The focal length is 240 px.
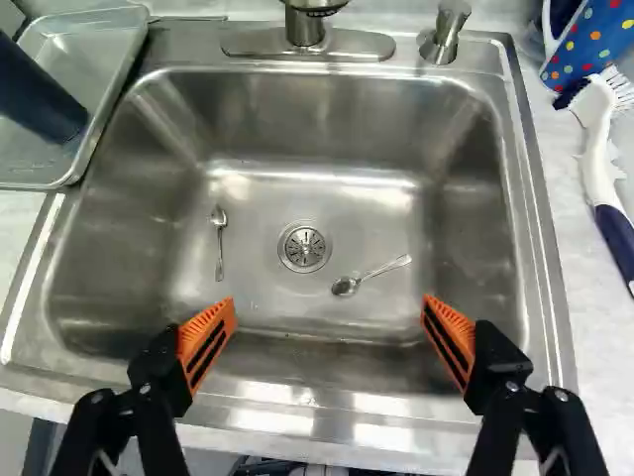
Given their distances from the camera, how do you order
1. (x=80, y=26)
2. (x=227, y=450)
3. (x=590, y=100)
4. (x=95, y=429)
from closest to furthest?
1. (x=95, y=429)
2. (x=227, y=450)
3. (x=590, y=100)
4. (x=80, y=26)

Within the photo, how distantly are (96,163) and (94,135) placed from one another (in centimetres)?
3.6

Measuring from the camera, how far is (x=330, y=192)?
510mm

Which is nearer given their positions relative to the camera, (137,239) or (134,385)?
(134,385)

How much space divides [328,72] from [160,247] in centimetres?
40.3

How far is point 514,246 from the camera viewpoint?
26.0 cm

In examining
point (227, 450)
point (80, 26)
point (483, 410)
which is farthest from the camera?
point (80, 26)

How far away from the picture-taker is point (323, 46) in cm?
33.4

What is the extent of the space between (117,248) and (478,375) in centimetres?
45.6

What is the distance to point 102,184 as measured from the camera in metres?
0.32

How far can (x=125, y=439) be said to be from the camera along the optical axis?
0.345 feet

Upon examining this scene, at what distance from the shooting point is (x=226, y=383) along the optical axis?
0.758ft

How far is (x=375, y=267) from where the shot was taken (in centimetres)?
46.8

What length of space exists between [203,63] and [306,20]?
6.65 inches

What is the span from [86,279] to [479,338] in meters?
0.44

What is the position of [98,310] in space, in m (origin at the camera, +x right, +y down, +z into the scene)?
(-0.310, 0.086, 0.317)

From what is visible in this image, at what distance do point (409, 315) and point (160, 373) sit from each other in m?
0.41

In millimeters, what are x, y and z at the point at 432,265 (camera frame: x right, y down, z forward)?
(196, 32, 435)

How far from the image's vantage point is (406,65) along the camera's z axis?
0.34 meters

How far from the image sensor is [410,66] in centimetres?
33.7

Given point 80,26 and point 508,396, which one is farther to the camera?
point 80,26

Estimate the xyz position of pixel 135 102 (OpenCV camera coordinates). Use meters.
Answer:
(-0.289, -0.221, 0.351)

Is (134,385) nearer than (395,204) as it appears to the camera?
Yes
